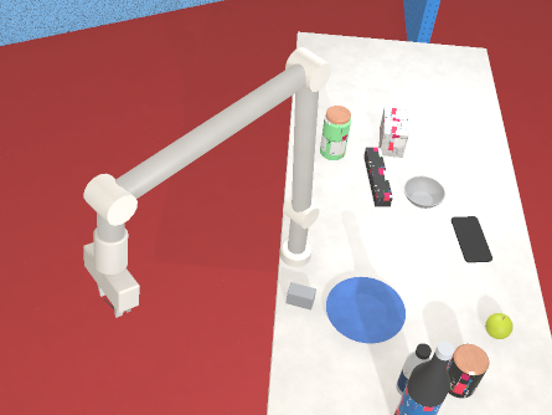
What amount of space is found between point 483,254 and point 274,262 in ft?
3.95

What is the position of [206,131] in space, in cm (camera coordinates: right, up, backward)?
(-11.6, 12.7, -115.1)

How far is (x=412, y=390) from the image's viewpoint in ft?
4.19

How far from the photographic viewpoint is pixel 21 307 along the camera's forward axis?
8.505 feet

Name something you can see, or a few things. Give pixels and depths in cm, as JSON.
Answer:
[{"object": "box", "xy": [393, 132], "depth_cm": 191.7}, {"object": "phone", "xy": [471, 239], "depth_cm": 176.4}, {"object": "bowl", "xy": [424, 191], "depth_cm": 187.7}, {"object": "can", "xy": [467, 369], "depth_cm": 138.6}]

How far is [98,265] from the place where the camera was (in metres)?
1.15

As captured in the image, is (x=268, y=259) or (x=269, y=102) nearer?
(x=269, y=102)

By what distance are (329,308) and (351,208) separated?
34.7 cm

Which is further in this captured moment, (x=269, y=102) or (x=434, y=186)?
(x=434, y=186)

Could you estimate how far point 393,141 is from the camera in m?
1.93

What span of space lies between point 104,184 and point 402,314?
809mm

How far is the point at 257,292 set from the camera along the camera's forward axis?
2701 millimetres

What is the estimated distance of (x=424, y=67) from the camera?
227.3 cm

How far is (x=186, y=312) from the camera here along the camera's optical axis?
103.10 inches

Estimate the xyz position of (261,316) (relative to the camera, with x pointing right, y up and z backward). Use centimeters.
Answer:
(-5.7, -41.9, -262.6)

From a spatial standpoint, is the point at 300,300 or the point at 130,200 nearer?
the point at 130,200

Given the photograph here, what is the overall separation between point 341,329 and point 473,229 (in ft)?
1.61

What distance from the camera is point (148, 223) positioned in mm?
2915
